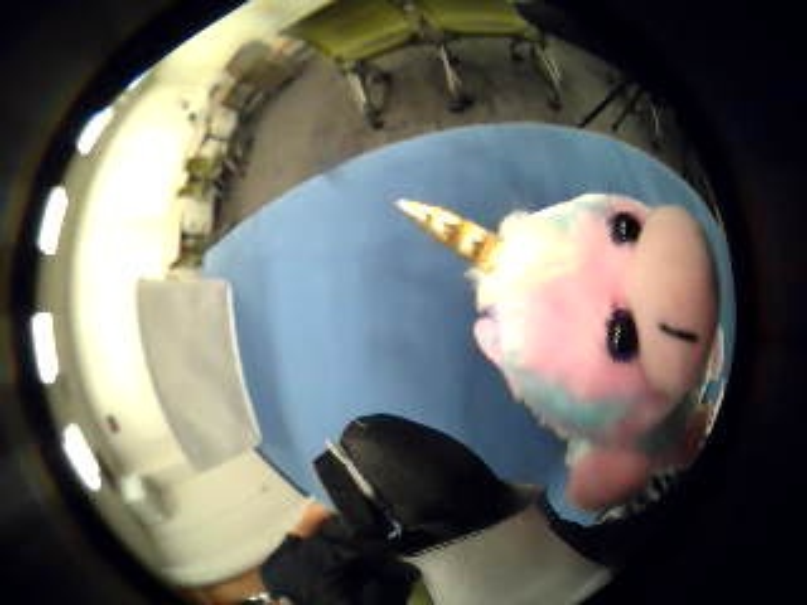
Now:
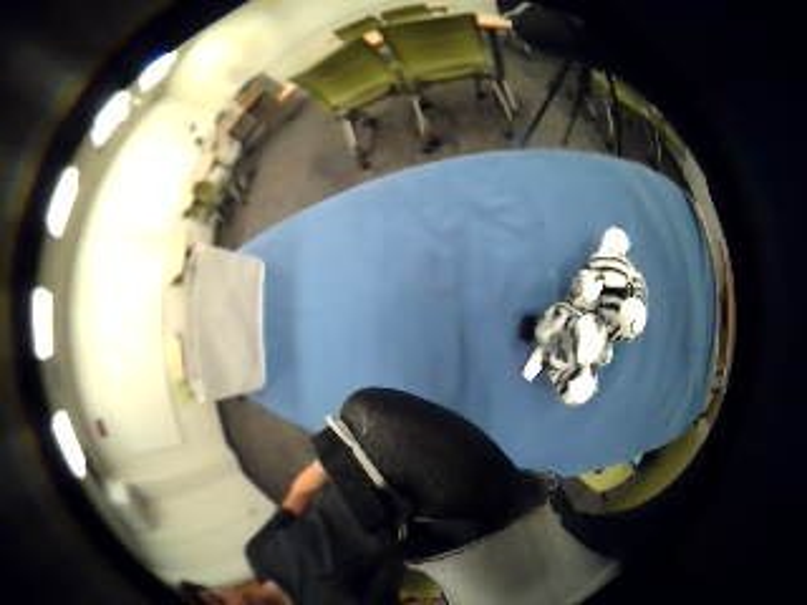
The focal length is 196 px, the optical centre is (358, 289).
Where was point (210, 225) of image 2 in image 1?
[207, 202]
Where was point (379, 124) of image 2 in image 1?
[395, 79]
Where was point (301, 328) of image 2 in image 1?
[295, 416]
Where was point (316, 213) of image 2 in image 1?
[303, 221]
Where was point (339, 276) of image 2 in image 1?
[352, 374]
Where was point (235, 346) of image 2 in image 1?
[216, 412]
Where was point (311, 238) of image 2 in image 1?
[296, 274]
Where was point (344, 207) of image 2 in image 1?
[360, 219]
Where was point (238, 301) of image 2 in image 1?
[206, 357]
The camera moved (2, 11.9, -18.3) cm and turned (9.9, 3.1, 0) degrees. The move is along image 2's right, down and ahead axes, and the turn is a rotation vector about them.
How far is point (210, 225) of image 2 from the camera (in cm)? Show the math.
In image 1: (207, 202)
Lens distortion: too large to triangulate
Depth ≈ 219.3 cm
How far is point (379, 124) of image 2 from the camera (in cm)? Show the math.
In image 1: (395, 79)
Lens distortion: too large to triangulate
Depth ≈ 115.7 cm
